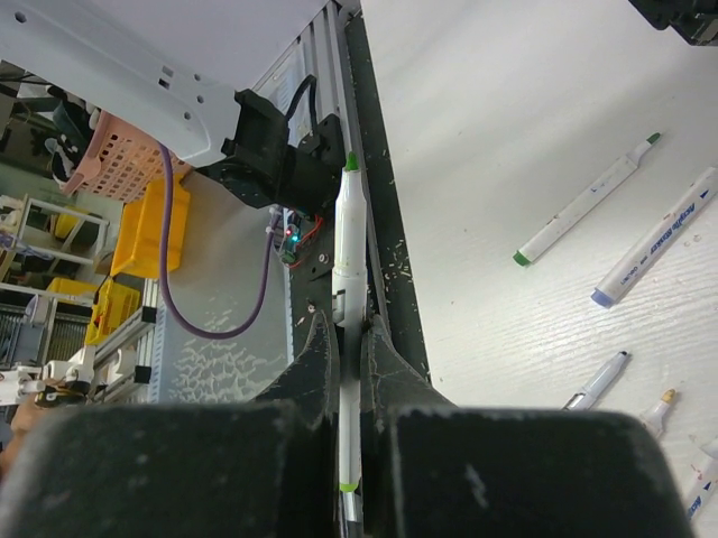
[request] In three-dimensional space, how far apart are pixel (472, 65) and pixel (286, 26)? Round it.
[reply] I get 0.37 m.
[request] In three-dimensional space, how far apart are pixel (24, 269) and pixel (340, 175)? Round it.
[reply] I get 4.76 m.
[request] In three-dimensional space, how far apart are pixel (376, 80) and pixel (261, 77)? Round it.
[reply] I get 0.30 m.
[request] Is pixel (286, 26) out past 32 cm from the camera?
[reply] Yes
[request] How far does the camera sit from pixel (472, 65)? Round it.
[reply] About 0.39 m from the camera.
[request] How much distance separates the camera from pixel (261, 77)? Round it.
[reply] 0.70 m from the camera.
